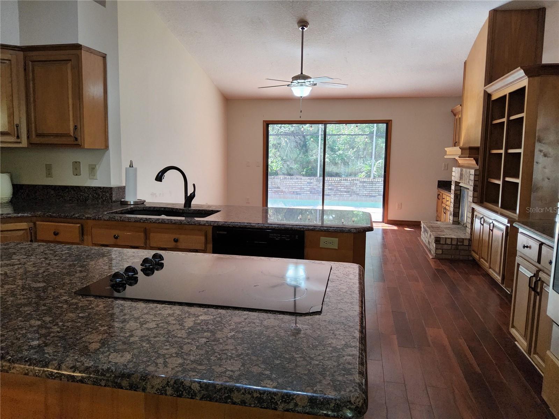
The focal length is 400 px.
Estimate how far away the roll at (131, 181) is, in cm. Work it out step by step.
Opposite edges: (130, 166), (130, 200)
Actual size ≈ 29.4 cm
Size in the image = 200 - 166 = 34 px
Depth = focal length * actual size / size in the image = 400 * 29.4 / 34 = 345.9 cm
